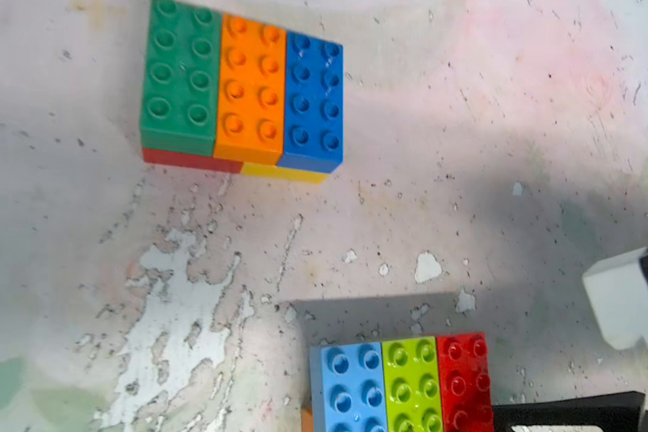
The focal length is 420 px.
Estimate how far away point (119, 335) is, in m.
0.20
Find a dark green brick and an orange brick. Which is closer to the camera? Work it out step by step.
Dark green brick: at (177, 125), depth: about 18.6 cm
Orange brick: at (252, 42), depth: about 20.8 cm
Compare the depths: 18.6 < 20.8
Closer: dark green brick
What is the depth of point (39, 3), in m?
0.21
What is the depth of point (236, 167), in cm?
22.3
